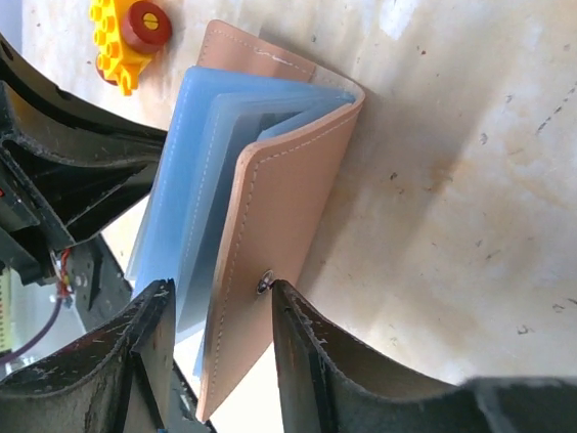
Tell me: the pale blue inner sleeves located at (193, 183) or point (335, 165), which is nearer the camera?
The closer one is the pale blue inner sleeves located at (193, 183).
